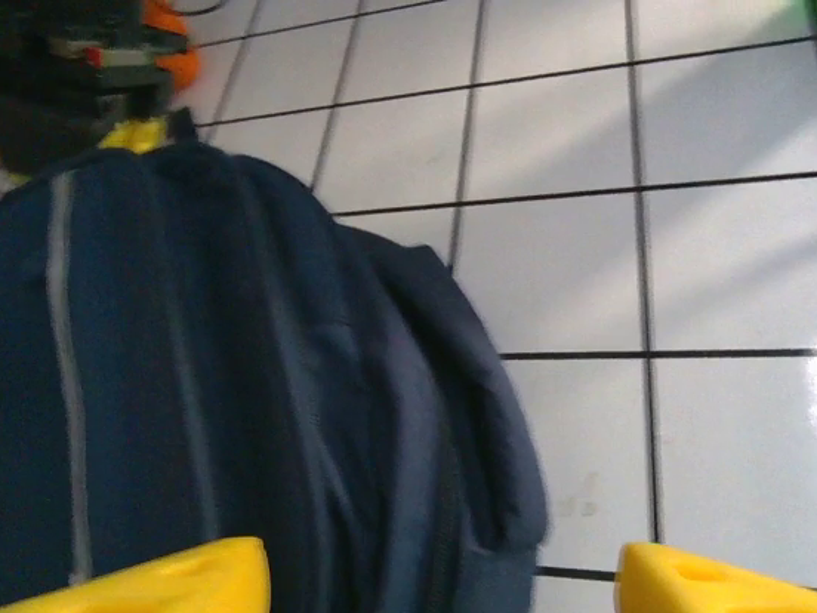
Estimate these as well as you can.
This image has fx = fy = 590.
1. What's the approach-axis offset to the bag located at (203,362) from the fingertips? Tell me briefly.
Around 4.6 inches forward.
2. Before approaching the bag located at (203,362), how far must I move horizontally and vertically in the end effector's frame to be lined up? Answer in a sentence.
You'd move 3.3 inches to the left and 0.8 inches down.
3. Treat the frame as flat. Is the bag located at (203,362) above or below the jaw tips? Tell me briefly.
The bag located at (203,362) appears above the jaw tips in the frame.
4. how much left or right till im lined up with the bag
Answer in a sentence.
It comes to 3.3 inches to the left.
